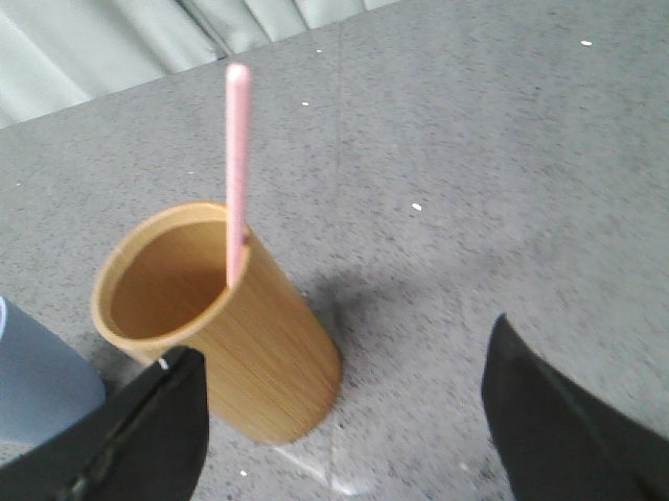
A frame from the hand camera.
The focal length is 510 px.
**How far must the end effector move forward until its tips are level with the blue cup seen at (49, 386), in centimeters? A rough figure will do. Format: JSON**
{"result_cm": 17}

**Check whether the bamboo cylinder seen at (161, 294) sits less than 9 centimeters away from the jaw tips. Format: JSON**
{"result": false}

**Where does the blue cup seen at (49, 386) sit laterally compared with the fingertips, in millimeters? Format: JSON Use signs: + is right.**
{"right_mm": -177}

